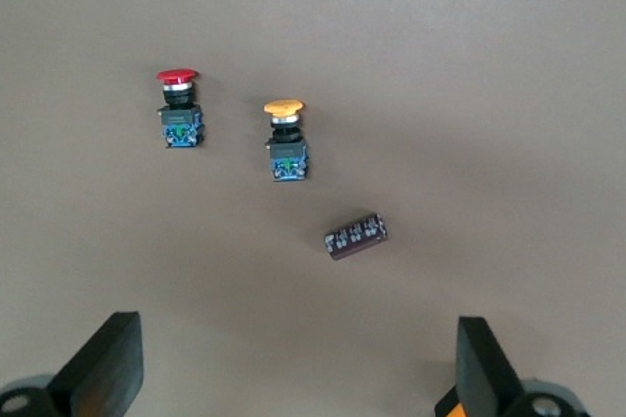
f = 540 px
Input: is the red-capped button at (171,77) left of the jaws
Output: yes
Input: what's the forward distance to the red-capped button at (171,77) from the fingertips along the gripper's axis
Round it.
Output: 0.38 m
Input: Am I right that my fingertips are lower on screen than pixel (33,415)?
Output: no
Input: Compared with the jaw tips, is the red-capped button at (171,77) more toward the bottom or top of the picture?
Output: top
